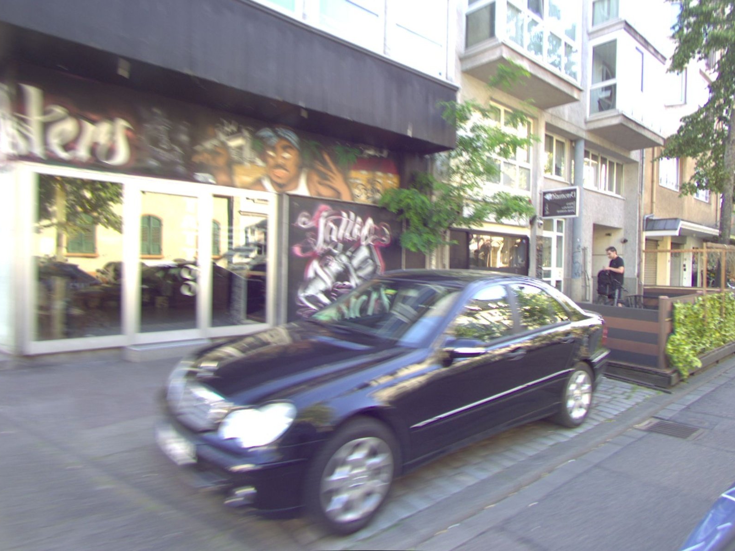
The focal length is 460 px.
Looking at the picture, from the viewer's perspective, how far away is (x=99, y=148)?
5.86m

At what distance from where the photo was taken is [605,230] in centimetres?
1857

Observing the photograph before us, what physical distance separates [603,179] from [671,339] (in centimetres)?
1292

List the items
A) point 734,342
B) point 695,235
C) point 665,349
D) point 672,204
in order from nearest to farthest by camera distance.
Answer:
point 665,349 → point 734,342 → point 672,204 → point 695,235

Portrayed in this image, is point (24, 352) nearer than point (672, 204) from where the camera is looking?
Yes

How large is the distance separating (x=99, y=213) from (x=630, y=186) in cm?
1826

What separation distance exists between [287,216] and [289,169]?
0.80 m

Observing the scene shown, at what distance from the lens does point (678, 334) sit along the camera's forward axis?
5.92 metres

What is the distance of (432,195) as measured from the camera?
9580 millimetres

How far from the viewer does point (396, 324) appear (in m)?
4.67

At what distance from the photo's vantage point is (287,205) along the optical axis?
7471 mm

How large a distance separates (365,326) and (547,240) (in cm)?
1269

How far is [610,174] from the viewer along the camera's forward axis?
17.1m

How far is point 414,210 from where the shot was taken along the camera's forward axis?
339 inches

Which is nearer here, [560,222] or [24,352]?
[24,352]

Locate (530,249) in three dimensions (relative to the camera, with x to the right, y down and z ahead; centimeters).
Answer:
(461, -72, 1281)

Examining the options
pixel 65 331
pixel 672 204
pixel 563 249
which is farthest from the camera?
pixel 672 204

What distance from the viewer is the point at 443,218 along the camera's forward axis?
29.8 feet

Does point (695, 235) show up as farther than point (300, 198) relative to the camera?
Yes

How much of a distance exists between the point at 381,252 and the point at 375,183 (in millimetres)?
1323

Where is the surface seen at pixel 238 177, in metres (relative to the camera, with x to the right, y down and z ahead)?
(-2.00, -1.47, 7.08)

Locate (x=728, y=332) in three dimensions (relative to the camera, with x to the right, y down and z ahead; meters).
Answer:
(6.11, 0.93, 7.69)

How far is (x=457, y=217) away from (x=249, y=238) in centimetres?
444
